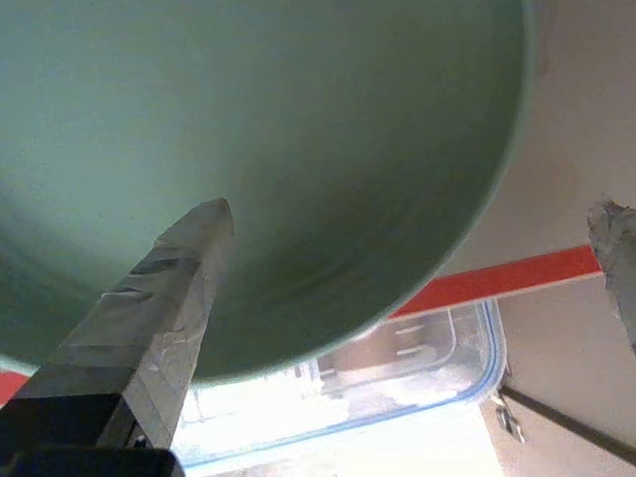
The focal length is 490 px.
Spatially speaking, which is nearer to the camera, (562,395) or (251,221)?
(251,221)

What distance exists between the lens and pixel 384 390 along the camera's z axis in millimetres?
339

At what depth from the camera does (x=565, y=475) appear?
1.131 feet

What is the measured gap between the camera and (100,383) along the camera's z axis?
3.00 inches

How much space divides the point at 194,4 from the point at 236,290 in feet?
0.332

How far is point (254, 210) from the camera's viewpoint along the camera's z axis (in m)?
0.162

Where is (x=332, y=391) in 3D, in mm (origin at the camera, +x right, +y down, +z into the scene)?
(11, 106, 344)

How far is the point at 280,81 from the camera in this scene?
170mm

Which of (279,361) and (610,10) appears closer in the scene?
(279,361)

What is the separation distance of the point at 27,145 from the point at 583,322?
277mm

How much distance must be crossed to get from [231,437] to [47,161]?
23.7cm

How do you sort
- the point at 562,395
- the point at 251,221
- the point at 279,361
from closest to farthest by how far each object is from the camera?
the point at 279,361, the point at 251,221, the point at 562,395

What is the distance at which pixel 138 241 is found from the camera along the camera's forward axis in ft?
0.530

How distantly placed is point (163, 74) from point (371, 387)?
24.8 cm

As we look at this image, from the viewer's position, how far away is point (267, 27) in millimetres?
174

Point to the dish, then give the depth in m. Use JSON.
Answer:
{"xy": [190, 138], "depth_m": 0.168}

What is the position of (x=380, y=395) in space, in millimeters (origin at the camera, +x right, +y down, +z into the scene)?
(43, 109, 338)

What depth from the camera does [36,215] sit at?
16.2cm
